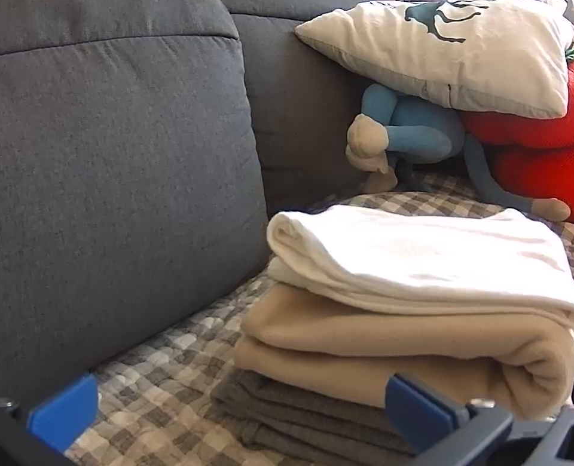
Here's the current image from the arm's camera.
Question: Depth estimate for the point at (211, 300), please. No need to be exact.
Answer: Approx. 41 centimetres.

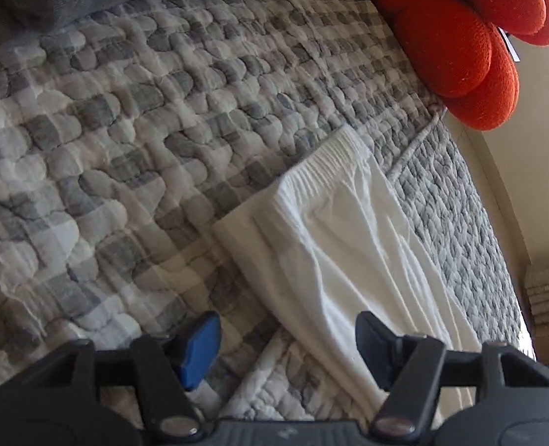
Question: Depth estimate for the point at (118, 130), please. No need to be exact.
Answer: Approx. 16 centimetres.

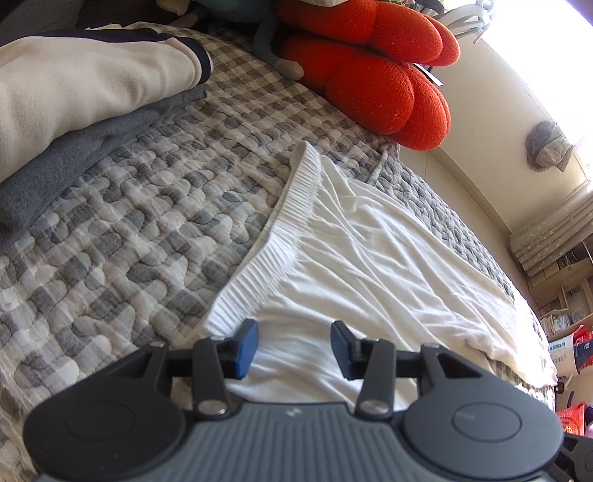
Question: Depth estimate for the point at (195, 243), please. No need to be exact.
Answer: Approx. 18 centimetres.

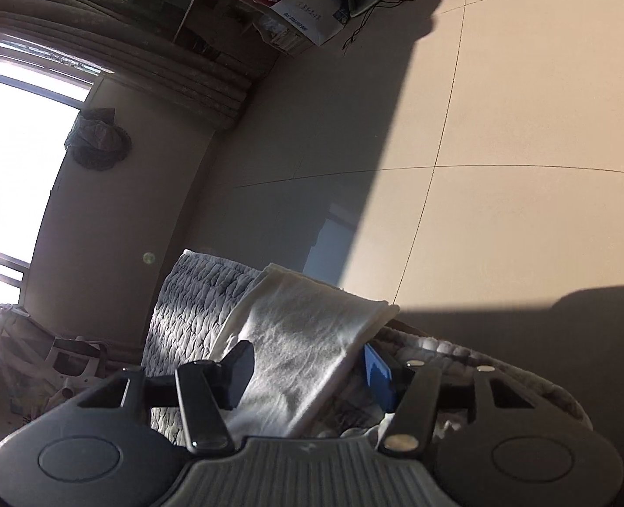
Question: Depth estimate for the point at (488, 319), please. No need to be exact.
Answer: Approx. 47 centimetres.

